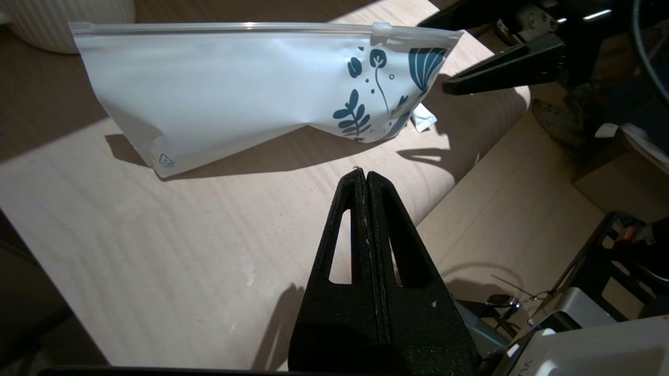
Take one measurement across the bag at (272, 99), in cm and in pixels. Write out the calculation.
Real span ≈ 21.6 cm
Edge pixels: (98, 99), (421, 99)
Apparent span = 421 - 98 = 323 px
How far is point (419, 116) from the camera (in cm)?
31.5
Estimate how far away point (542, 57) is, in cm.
21.0
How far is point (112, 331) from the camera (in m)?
0.187
